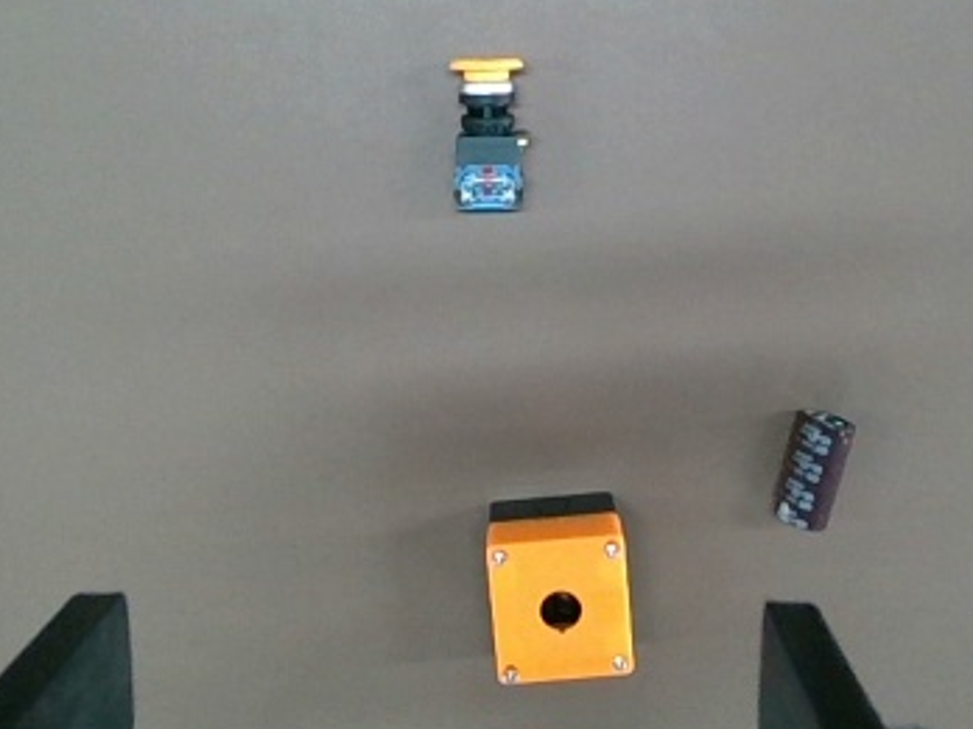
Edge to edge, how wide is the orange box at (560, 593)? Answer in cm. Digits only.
7.2
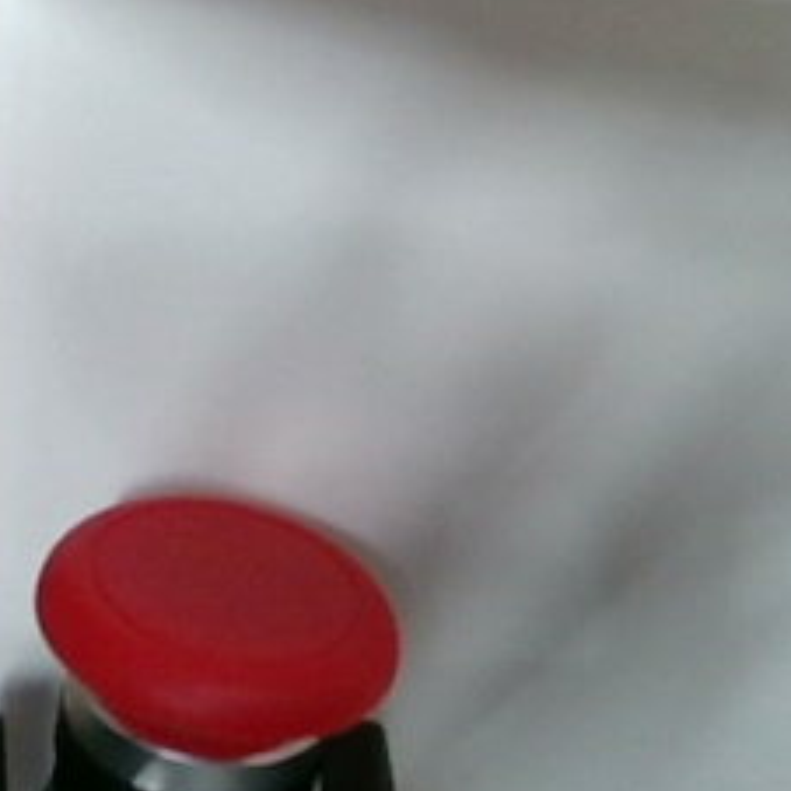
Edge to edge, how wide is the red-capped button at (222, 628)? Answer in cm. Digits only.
3.5
